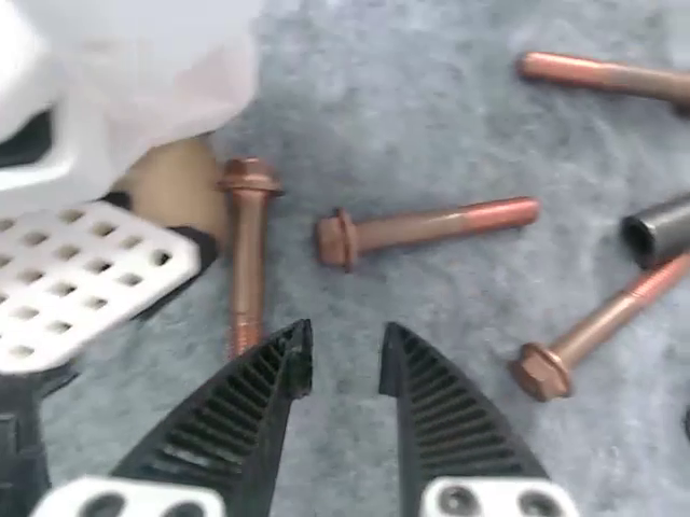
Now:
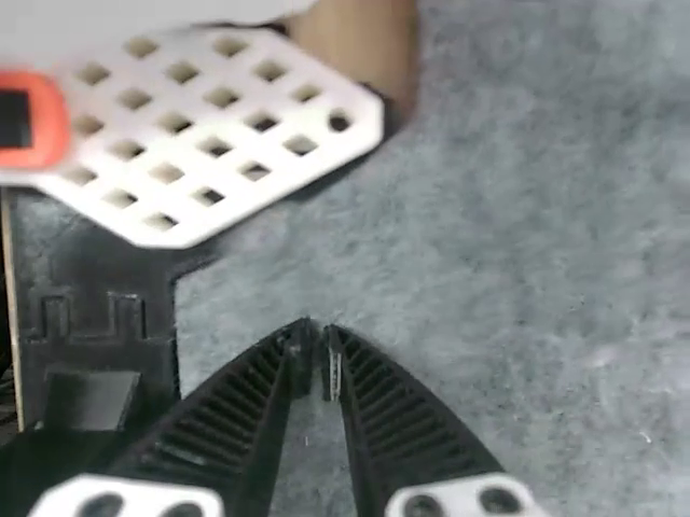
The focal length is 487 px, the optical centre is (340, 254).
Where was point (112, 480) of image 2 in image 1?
on the gripper
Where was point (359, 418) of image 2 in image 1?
on the gripper
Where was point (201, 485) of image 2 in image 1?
on the gripper
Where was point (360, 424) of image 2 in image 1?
on the gripper
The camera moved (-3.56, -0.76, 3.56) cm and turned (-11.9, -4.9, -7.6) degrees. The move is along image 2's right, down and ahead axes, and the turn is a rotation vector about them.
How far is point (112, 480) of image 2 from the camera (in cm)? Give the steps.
Same point in image 1: it moves with the camera, so can't triangulate
Estimated depth: about 7.3 cm
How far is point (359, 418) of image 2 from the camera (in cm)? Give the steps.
Same point in image 1: it moves with the camera, so can't triangulate
Estimated depth: about 9.7 cm
